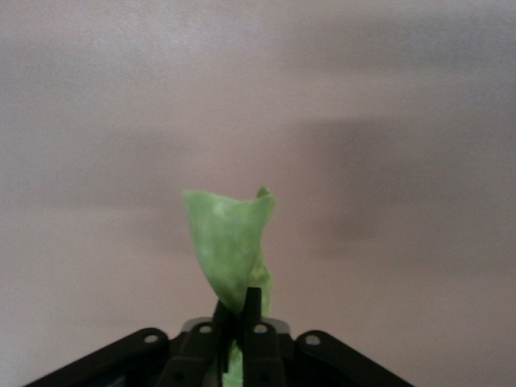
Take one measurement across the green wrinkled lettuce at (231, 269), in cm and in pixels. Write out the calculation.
Physical span ≈ 5.1 cm
Endpoints: (229, 198), (233, 312)
Span in pixels = √((233 − 229)² + (312 − 198)²) = 114 px
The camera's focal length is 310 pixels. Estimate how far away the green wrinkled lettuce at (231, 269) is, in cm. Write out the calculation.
Distance = focal length × physical span / span in pixels = 310 × 5.1 / 114 = 13.9 cm
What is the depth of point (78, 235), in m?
0.32
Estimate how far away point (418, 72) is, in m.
0.23
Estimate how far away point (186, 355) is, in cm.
9.5
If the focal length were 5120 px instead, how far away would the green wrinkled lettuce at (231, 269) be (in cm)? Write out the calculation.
Distance = focal length × physical span / span in pixels = 5120 × 5.1 / 114 = 229.1 cm
